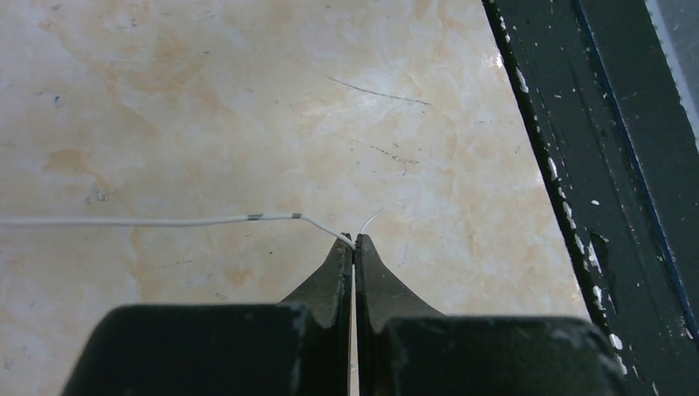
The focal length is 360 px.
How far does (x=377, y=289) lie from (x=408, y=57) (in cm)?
18.7

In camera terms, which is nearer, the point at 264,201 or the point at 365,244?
the point at 365,244

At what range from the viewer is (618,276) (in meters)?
0.24

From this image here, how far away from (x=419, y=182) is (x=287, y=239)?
0.09 m

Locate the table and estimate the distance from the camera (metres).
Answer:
(247, 99), 0.214 metres

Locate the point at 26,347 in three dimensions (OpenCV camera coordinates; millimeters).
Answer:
(-172, 78, 185)

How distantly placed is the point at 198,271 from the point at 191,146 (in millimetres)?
72

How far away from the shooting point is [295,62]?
0.22m

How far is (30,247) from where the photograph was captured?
0.19 meters

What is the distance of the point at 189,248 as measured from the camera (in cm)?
20.2

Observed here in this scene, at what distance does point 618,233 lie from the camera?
247 mm

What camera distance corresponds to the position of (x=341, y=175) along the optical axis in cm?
22.0

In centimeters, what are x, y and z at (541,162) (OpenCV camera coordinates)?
(12.8, -2.5, 24.4)

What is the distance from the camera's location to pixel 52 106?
0.20m

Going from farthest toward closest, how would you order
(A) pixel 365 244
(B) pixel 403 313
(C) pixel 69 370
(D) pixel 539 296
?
(D) pixel 539 296, (C) pixel 69 370, (A) pixel 365 244, (B) pixel 403 313

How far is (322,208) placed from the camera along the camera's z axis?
0.710 feet

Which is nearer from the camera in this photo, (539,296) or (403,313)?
(403,313)

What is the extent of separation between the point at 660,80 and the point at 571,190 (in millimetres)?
109

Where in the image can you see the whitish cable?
(147, 221)
